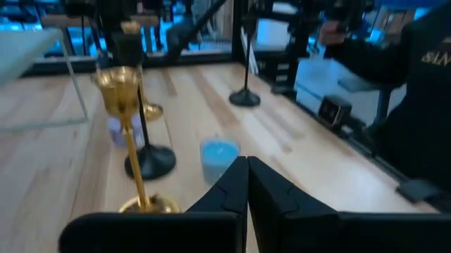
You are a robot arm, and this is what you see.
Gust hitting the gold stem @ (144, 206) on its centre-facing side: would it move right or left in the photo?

Left.

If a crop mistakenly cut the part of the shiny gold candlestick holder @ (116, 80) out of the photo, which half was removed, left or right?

Left.

